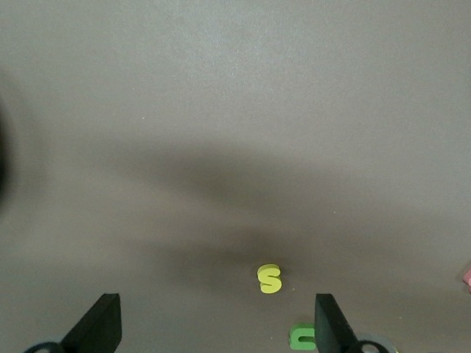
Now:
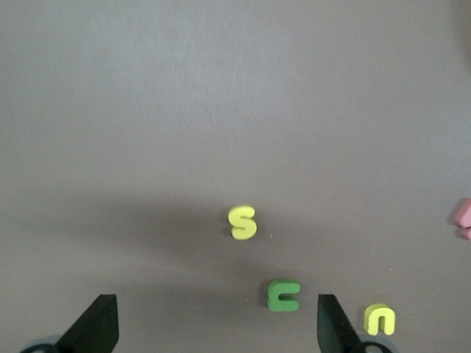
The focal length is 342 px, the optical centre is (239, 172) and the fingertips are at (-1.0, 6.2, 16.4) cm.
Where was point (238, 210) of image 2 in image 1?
[266, 270]
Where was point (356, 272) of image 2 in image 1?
[368, 319]
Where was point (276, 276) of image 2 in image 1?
[297, 321]
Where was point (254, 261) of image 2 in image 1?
[278, 309]
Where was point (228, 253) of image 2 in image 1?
[256, 302]
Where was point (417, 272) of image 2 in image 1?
[424, 321]
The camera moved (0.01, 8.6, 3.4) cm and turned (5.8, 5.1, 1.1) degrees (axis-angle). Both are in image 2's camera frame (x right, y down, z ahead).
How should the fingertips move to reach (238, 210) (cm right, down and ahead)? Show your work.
Same point in image 1: (266, 270)
Lens distortion: small
Without the rotation = (266, 270) rotated by (-5.8, -5.1, -1.1) degrees = (238, 308)
Shift in y = 308 - 210 = 98 px
Pixels from centre = 308 - 172 = 136 px
Depth = (focal length * move down - pixels from centre * move ahead) / shift = (342 * 8.6 - 136 * 3.4) / 98 = (2941.2 - 462.4) / 98 = 2478.8 / 98 = 25.3 cm
Right of the camera = (x - centre x) * depth / focal length = (238 - 239) * 25.3 / 342 = -0.1 cm
Down from the camera = (y - centre y) * depth / focal length = (210 - 172) * 25.3 / 342 = 2.8 cm
From the fingertips = (right, down, depth) - fingertips = (-0.1, 2.8, 25.3) - (-1.0, 6.2, 16.4) = (0.9, -3.4, 8.9) cm
Between the fingers? no
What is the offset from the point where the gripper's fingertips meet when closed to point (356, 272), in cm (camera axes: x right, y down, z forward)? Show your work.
Same point in image 1: (368, 319)
Lens distortion: small
Without the rotation = (368, 319) rotated by (-5.8, -5.1, -1.1) degrees = (343, 354)
Shift in y = 354 - 272 = 82 px
Pixels from centre = 354 - 172 = 182 px
Depth = (focal length * move down - pixels from centre * move ahead) / shift = (342 * 8.6 - 182 * 3.4) / 82 = (2941.2 - 618.8) / 82 = 2322.4 / 82 = 28.3 cm
Right of the camera = (x - centre x) * depth / focal length = (356 - 239) * 28.3 / 342 = 9.7 cm
Down from the camera = (y - centre y) * depth / focal length = (272 - 172) * 28.3 / 342 = 8.3 cm
From the fingertips = (right, down, depth) - fingertips = (9.7, 8.3, 28.3) - (-1.0, 6.2, 16.4) = (10.7, 2.1, 11.9) cm
Between the fingers? no
